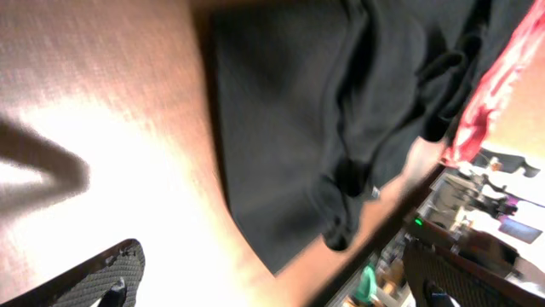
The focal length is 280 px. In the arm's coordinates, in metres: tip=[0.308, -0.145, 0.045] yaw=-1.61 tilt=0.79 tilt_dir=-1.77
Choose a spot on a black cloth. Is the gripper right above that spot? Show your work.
Black cloth: pixel (349, 75)
Where the gripper would land: (185, 176)
Offset right in the picture ≈ 0.109 m
Offset up in the picture ≈ 0.029 m
Picture right, in the arm's axes = (cos(yaw), sin(yaw)) = (cos(-1.61), sin(-1.61)) = (-0.039, -0.999)
Picture up, in the arm's axes = (-sin(yaw), cos(yaw)) = (0.999, -0.039)
Move = offset right × picture right + offset up × picture up = 0.109 × (-0.039, -0.999) + 0.029 × (0.999, -0.039) = (0.025, -0.110) m
New position = tip + move = (0.308, -0.145) + (0.025, -0.110) = (0.333, -0.255) m
Distance to move = √(0.025² + (-0.110)²) = 0.113 m
Lined up (within 0.02 m)? 0.113 ≥ 0.02, so no
